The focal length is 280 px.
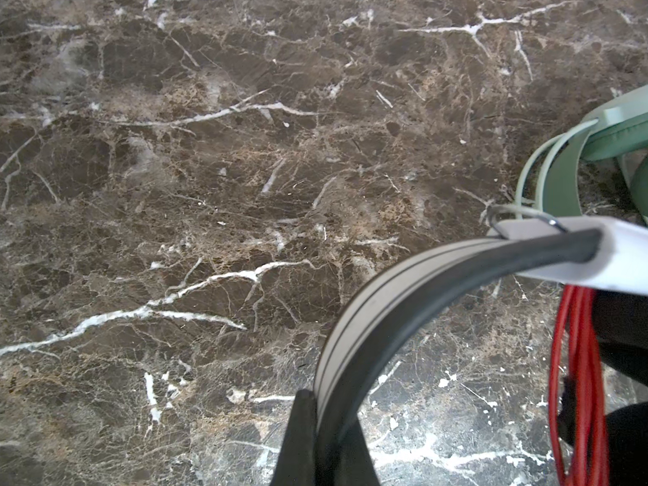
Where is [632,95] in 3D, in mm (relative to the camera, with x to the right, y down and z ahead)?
(309, -139, 286)

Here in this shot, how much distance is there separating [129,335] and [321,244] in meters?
0.190

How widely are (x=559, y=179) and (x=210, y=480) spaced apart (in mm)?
438

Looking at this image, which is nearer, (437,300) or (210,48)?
(437,300)

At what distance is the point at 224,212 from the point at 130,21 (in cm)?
21.9

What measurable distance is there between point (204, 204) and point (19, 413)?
21.7 centimetres

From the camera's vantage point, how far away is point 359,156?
0.311 metres

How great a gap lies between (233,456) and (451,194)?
1.073ft

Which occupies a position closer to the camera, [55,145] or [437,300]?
[437,300]

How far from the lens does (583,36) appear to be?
0.392m

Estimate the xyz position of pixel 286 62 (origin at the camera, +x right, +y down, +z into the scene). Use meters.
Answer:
(-0.042, -0.189, 0.317)

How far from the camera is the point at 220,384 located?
0.253 metres

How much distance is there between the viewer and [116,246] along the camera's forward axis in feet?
0.851

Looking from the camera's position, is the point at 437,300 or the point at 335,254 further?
the point at 335,254

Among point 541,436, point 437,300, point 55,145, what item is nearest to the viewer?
point 437,300

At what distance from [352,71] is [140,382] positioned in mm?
365

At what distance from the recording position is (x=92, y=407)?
0.773 ft

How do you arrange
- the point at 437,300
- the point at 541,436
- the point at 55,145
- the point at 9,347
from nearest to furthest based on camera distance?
the point at 437,300, the point at 9,347, the point at 55,145, the point at 541,436

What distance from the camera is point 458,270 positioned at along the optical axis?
0.235ft

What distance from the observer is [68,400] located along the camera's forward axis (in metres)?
0.234

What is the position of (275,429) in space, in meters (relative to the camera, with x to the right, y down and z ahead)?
(-0.044, 0.157, 0.254)

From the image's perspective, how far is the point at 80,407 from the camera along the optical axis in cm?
23.4

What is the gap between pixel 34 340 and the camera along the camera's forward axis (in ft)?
0.779
